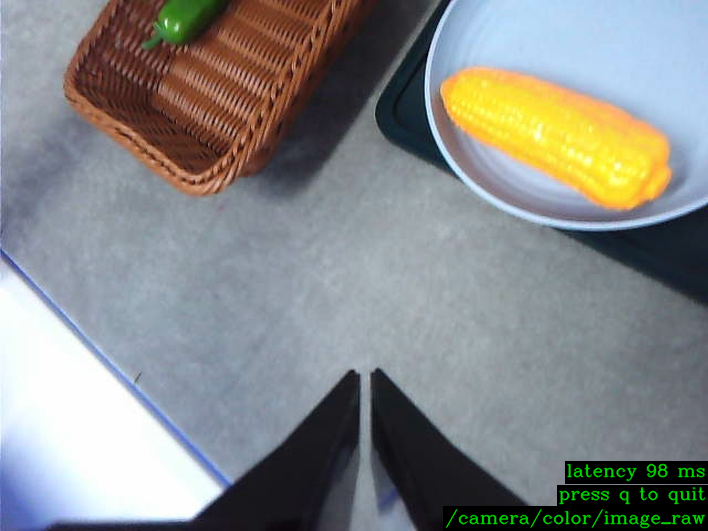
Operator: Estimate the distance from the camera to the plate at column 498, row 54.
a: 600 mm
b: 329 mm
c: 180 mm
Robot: b
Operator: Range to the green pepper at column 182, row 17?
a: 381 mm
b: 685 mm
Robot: a
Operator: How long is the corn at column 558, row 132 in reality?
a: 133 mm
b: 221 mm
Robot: a
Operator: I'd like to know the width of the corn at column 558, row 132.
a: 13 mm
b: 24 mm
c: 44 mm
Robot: c
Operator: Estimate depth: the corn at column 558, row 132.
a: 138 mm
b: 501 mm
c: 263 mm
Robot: c
